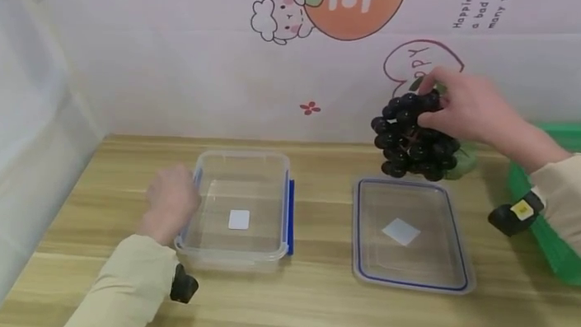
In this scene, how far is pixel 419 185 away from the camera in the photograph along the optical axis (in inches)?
25.69

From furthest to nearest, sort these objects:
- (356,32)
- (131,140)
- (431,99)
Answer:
(131,140) → (356,32) → (431,99)

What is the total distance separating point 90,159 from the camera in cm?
68.4

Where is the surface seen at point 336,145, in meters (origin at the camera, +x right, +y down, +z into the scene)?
(0.082, -0.036, 0.746)

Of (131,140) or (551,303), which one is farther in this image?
(131,140)

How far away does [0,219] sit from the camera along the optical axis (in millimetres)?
483

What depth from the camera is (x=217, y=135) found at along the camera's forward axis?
74.7 cm

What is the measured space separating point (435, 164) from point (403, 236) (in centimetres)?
15.5

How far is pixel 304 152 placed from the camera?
744 mm

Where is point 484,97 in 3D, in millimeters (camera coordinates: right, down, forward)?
(184, -70, 410)

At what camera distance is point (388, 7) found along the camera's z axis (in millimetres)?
529

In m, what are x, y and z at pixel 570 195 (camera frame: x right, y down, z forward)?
(0.217, 0.029, 0.341)

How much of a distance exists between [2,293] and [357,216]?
505 mm

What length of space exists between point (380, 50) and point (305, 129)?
0.203 m

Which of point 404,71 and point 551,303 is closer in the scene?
point 551,303

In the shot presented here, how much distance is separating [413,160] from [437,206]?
0.183 m

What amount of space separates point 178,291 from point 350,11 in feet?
1.444

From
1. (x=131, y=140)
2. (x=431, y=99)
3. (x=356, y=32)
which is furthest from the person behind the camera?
(x=131, y=140)

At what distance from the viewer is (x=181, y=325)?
456mm

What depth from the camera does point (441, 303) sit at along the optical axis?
0.502m

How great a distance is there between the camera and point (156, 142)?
74.7 cm

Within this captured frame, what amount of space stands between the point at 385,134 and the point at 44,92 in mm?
505
